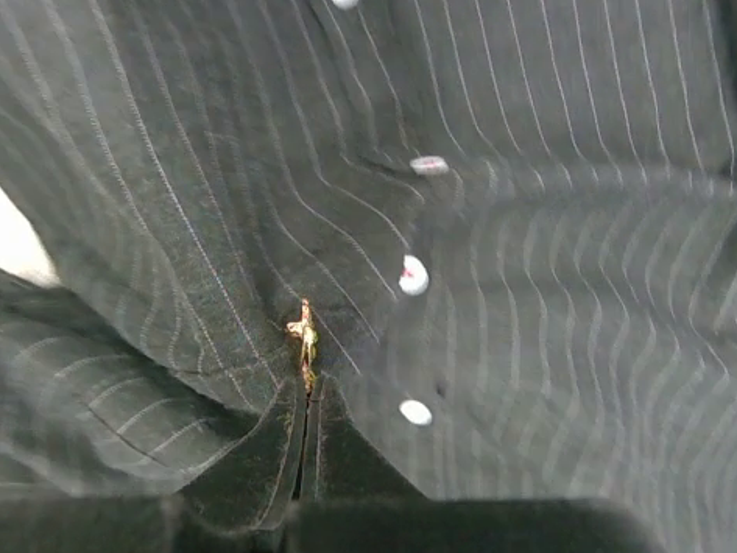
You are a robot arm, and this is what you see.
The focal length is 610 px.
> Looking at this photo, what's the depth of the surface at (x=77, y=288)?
Roughly 0.235 m from the viewpoint.
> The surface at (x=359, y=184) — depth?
Depth: 0.243 m.
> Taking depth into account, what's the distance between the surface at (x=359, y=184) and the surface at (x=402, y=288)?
Looks like 0.044 m.
